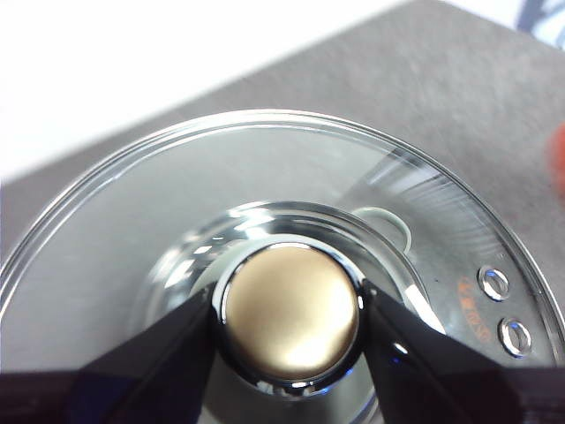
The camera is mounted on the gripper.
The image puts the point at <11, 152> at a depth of 608 mm.
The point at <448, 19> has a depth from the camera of 910 mm.
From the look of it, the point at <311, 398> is 137 mm from the camera.
